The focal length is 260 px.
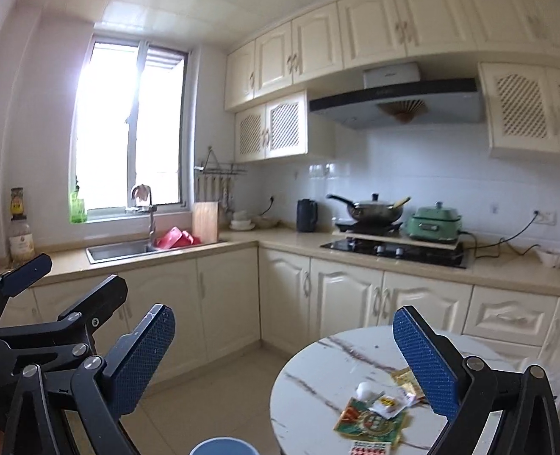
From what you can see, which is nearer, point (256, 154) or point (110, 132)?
point (110, 132)

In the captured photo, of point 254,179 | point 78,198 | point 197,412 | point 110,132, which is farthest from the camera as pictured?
point 254,179

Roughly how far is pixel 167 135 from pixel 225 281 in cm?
122.2

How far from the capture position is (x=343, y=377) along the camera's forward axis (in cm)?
47.7

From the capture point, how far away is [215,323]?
142.0cm

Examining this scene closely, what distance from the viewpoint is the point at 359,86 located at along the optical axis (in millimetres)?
1404

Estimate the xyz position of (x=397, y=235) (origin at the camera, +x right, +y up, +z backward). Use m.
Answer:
(0.583, -0.037, -1.207)

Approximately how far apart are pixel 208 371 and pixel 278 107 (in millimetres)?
1829

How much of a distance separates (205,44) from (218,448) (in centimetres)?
260.9

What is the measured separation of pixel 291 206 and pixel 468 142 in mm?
1432

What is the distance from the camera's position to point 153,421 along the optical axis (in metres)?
0.910

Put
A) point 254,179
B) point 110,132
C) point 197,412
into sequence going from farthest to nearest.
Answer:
point 254,179 → point 110,132 → point 197,412

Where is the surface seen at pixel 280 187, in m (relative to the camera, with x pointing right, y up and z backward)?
(0.005, 0.340, -2.209)

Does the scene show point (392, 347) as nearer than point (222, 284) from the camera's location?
Yes

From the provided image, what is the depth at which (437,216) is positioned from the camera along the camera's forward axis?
0.986 m

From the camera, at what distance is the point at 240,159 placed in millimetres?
2071

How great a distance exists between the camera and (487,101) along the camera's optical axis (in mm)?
829

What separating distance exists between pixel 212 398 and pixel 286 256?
2.979ft

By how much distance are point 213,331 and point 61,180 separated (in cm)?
131.1

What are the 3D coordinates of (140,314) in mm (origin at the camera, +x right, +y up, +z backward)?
(-668, -414, -1073)

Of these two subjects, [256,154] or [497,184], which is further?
[256,154]

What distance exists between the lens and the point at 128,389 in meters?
0.062

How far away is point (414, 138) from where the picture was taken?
1.410 meters
